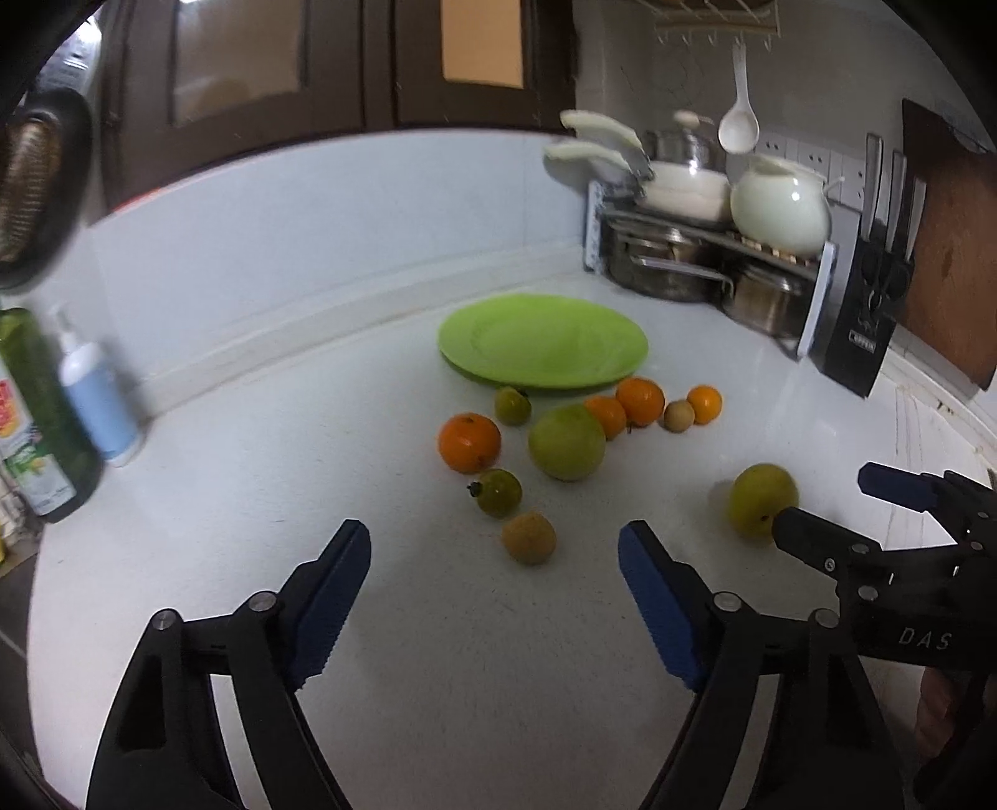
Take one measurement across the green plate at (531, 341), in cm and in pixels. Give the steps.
Actual size ≈ 21.7 cm
Edges: (438, 334), (647, 348)
Apparent size = √((647 − 438)² + (348 − 334)²) = 209 px
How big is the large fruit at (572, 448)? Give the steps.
Actual size ≈ 4.8 cm
Edges: (541, 416), (594, 470)
Apparent size = √((594 − 541)² + (470 − 416)²) = 76 px
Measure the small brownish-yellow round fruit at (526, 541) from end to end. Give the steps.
Actual size ≈ 2.8 cm
Edges: (507, 551), (553, 528)
Apparent size = √((553 − 507)² + (551 − 528)²) = 51 px
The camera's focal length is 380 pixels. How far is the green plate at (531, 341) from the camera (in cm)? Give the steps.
Distance from the camera = focal length × actual size ÷ apparent size = 380 × 21.7 ÷ 209 = 39.5 cm
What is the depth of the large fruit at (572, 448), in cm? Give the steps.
Distance from the camera = focal length × actual size ÷ apparent size = 380 × 4.8 ÷ 76 = 24.0 cm
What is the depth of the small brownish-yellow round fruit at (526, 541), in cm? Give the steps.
Distance from the camera = focal length × actual size ÷ apparent size = 380 × 2.8 ÷ 51 = 20.9 cm
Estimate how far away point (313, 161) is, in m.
0.317
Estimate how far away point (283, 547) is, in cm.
20.7
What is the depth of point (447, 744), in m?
0.124
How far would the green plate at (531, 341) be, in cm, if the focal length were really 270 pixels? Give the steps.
Distance from the camera = focal length × actual size ÷ apparent size = 270 × 21.7 ÷ 209 = 28.0 cm
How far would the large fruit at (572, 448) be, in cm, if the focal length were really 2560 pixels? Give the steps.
Distance from the camera = focal length × actual size ÷ apparent size = 2560 × 4.8 ÷ 76 = 161.7 cm
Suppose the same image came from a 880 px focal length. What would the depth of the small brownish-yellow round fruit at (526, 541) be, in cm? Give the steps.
Distance from the camera = focal length × actual size ÷ apparent size = 880 × 2.8 ÷ 51 = 48.3 cm
